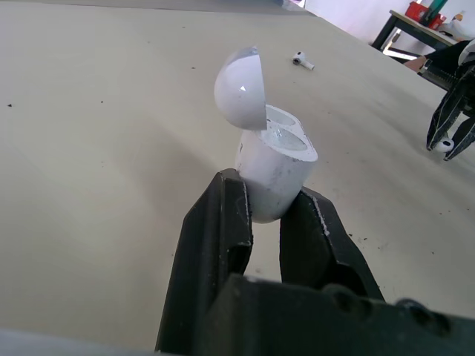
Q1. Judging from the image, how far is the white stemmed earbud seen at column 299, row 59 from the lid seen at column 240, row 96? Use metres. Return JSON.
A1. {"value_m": 0.314}

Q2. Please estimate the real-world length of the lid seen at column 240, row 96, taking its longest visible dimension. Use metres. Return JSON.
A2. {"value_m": 0.019}

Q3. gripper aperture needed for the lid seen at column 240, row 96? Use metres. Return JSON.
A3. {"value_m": 0.012}

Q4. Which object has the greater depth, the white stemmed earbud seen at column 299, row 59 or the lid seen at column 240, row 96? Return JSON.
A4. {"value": "white stemmed earbud"}

